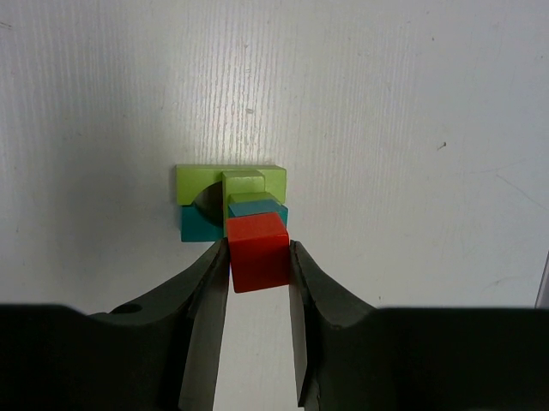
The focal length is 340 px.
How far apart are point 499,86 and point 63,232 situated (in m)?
0.379

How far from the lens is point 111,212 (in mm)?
234

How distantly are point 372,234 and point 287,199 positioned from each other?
88 mm

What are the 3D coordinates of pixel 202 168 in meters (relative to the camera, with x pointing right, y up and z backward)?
(-0.048, 0.028, -0.223)

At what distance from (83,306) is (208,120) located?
6.45 inches

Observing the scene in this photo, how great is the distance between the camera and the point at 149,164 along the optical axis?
234 millimetres

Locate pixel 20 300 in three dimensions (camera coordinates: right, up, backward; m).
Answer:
(-0.177, -0.063, -0.231)

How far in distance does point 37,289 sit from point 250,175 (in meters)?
0.171

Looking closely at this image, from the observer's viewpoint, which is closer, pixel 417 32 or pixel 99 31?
pixel 99 31

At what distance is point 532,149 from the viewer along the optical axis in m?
0.329

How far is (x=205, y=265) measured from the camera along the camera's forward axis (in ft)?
0.356

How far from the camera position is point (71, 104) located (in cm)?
21.2

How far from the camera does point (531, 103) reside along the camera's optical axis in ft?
1.033

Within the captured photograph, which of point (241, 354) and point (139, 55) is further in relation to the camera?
point (241, 354)

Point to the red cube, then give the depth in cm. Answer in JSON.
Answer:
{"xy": [257, 251], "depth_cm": 13.9}

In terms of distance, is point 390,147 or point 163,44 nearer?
point 163,44

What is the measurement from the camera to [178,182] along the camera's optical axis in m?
0.220

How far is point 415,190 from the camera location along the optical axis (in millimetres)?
301
